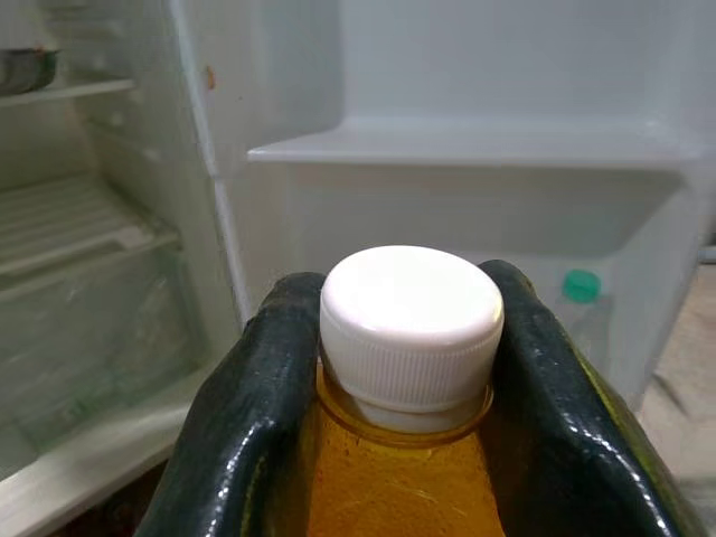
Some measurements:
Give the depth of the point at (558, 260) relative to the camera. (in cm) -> 34.8 cm or so.
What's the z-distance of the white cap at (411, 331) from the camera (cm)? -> I'd say 6.3 cm.
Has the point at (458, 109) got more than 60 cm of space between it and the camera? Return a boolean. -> False
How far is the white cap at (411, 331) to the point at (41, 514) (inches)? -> Around 23.9 in.
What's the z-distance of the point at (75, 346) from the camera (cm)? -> Close to 52.0 cm.
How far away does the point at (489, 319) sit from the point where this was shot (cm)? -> The point at (489, 319) sits about 6.7 cm away.
